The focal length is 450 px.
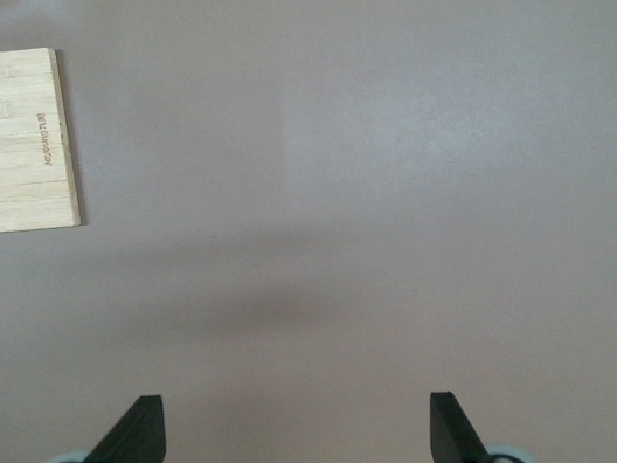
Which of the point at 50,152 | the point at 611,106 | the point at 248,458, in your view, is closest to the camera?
the point at 611,106

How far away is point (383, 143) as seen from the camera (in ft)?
1.96

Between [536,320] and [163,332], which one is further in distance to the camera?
[163,332]

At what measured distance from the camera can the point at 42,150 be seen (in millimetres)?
624

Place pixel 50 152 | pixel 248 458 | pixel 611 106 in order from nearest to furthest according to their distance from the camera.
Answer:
pixel 611 106 < pixel 50 152 < pixel 248 458

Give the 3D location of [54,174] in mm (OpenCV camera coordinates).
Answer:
(-345, -77, 627)

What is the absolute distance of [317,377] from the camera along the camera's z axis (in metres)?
0.65

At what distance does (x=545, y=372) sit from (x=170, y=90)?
64.5 centimetres

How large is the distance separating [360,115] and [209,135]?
0.670ft

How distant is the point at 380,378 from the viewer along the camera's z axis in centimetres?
63.7

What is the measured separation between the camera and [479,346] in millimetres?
618

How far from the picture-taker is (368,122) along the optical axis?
0.59 metres

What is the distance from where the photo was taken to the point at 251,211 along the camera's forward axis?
625mm

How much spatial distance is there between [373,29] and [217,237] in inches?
13.59

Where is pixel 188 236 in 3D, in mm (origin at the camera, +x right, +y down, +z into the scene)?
(-166, 7, 638)

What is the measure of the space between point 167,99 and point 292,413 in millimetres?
473

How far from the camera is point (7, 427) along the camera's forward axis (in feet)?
2.30

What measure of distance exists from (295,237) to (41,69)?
0.40 m

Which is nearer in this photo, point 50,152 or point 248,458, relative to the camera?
point 50,152

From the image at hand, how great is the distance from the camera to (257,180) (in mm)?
619

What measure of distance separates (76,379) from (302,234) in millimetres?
403

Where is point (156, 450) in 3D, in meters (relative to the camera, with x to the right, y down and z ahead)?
(-0.049, 0.070, 0.146)

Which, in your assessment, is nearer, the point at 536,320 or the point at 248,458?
the point at 536,320
